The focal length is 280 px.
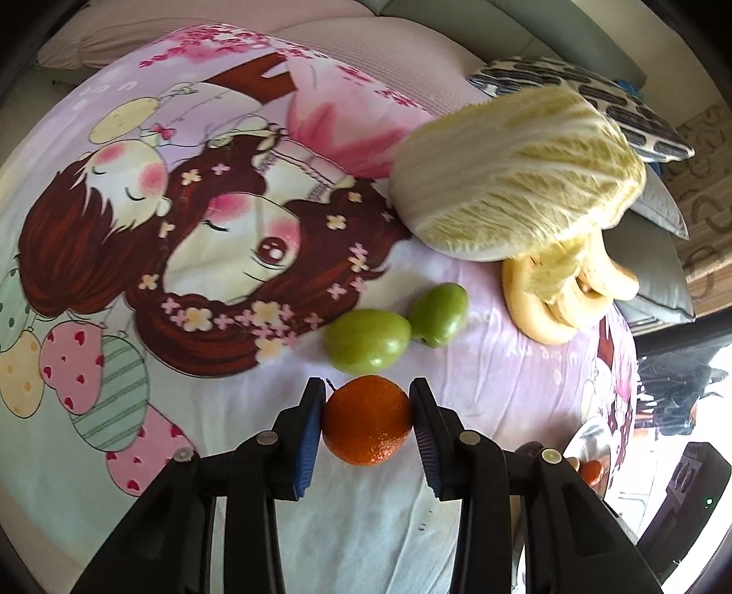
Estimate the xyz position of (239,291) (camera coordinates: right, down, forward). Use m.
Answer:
(-0.077, -0.014, 0.160)

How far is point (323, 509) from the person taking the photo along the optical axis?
14.6 centimetres

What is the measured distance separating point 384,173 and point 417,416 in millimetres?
210

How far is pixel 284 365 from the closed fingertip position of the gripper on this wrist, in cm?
5.7

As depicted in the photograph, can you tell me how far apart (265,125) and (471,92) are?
0.377 m

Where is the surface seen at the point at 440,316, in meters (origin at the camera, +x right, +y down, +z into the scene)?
(0.049, 0.002, 0.179)

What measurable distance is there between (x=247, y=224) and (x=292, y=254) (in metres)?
0.037

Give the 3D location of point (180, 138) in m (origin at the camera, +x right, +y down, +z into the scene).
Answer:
(-0.141, -0.135, 0.148)

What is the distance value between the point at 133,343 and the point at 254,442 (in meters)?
0.121

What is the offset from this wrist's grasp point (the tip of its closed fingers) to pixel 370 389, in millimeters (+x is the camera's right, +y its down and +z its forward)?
(2, -7, -30)

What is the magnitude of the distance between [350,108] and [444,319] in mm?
231

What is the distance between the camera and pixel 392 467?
170 millimetres

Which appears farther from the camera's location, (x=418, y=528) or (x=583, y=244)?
(x=418, y=528)

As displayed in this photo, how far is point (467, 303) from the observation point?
195 millimetres

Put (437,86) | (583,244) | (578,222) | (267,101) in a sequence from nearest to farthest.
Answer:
(578,222) → (583,244) → (267,101) → (437,86)

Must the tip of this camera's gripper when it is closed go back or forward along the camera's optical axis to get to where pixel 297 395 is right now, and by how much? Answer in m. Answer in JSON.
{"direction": "forward", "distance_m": 0.030}

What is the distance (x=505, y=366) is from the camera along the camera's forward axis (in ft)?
0.746

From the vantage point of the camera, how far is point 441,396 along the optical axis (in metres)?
0.195

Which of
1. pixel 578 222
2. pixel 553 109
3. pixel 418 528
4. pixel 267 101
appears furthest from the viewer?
pixel 267 101

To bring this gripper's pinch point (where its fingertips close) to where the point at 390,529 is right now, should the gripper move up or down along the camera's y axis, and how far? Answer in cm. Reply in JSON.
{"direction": "down", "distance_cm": 12.0}

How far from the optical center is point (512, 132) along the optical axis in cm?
10.4

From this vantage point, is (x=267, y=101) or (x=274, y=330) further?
(x=267, y=101)

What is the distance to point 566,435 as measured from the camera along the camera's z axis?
241mm

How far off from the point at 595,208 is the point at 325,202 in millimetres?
177

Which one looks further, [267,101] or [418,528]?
[267,101]

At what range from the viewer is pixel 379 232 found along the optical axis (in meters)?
0.206

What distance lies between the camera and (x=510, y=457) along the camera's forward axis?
6.9 centimetres
